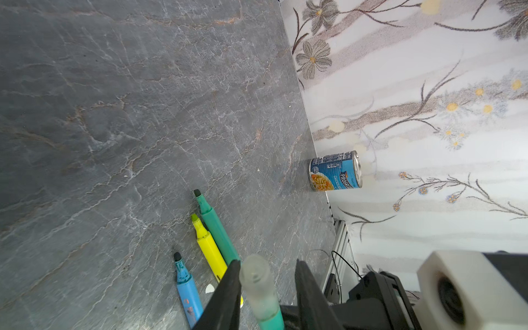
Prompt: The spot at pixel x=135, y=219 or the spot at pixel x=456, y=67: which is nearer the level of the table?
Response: spot at pixel x=135, y=219

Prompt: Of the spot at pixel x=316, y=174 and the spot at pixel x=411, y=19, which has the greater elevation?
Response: spot at pixel x=411, y=19

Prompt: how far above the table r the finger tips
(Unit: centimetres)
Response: 12.7

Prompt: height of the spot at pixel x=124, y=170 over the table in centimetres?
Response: 0.0

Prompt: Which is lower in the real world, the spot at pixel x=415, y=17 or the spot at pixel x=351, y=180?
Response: spot at pixel x=351, y=180

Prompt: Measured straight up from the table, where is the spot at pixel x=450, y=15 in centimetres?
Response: 32.7

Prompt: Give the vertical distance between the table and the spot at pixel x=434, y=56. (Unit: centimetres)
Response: 29.3

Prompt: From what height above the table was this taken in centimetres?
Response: 18.8

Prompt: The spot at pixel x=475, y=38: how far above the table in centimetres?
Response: 36.1

